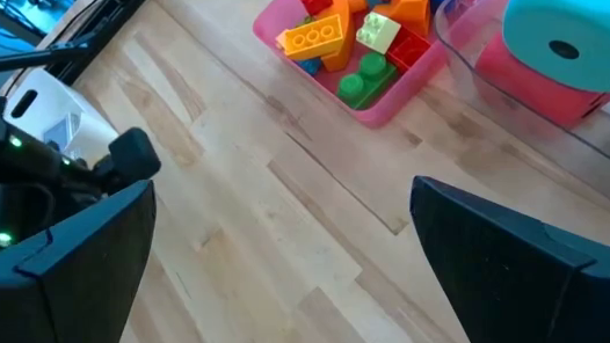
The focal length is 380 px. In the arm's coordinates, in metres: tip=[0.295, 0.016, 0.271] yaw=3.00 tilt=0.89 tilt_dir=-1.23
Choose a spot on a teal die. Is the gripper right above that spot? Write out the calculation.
Teal die: at (566, 17)
Where the gripper would land: (427, 265)
Gap right in the picture ≈ 0.112 m
Gap up in the picture ≈ 0.120 m
Picture right, in the arm's axes = (cos(yaw), sin(yaw)) = (cos(3.00), sin(3.00)) = (-0.990, 0.141)
Picture up, in the arm's axes = (-sin(yaw), cos(yaw)) = (-0.141, -0.990)
Move = gap right · picture right + gap up · picture up = 0.112 · (-0.990, 0.141) + 0.120 · (-0.141, -0.990) = (-0.128, -0.103) m
Target = tip + move = (0.295, 0.016) + (-0.128, -0.103) = (0.167, -0.087) m
Length of the move = √((-0.128)² + (-0.103)²) = 0.164 m
Lined up (within 0.02 m)? 0.164 ≥ 0.02, so no
